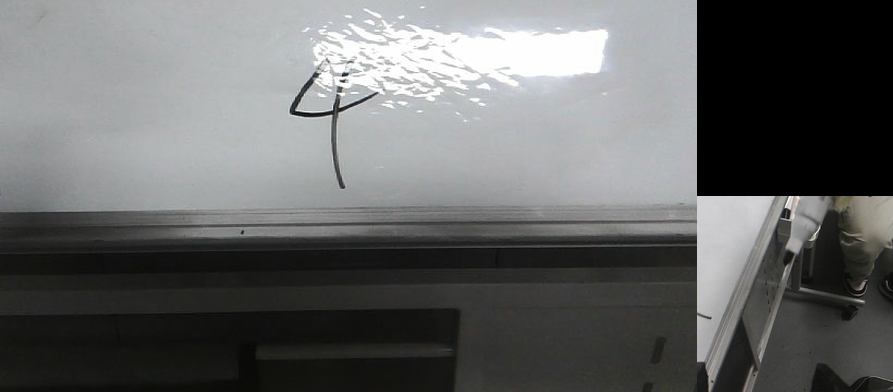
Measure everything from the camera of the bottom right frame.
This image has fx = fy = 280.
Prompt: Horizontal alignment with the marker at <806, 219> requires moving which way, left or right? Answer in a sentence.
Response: For alignment with the marker at <806, 219>, the direction of travel is right.

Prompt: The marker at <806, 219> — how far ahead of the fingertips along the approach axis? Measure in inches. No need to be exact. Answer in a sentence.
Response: For the fingertips to be even with the marker at <806, 219>, the arm must advance 2 in.

